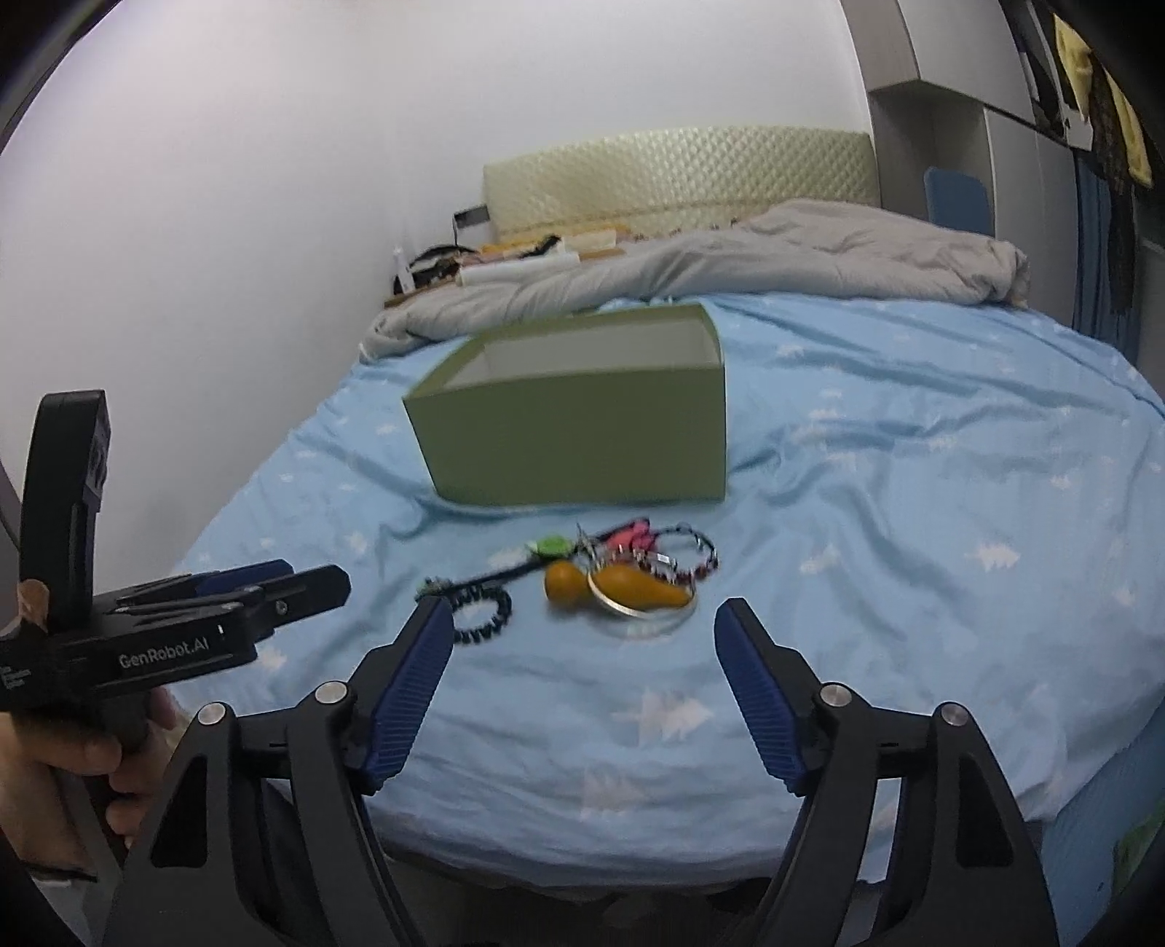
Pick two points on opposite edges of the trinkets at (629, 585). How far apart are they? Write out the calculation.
Actual span ≈ 5.6 cm
Endpoints: (594, 571), (682, 608)
Span in pixels = √((682 - 594)² + (608 - 571)²) = 95 px
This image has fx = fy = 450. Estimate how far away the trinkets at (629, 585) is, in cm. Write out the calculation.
Depth = focal length · actual span / span in pixels = 450 · 5.6 / 95 = 26.5 cm
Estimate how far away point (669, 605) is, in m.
0.250
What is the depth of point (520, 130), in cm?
150.2
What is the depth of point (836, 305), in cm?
65.6
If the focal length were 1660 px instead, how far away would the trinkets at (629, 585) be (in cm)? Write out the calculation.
Depth = focal length · actual span / span in pixels = 1660 · 5.6 / 95 = 97.9 cm
